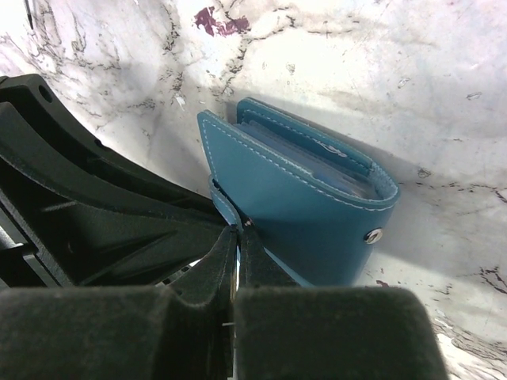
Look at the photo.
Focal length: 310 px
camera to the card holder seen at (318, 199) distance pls 4.0 in.
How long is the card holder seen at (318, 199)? 3.1 in.
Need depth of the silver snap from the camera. 4.1 in.
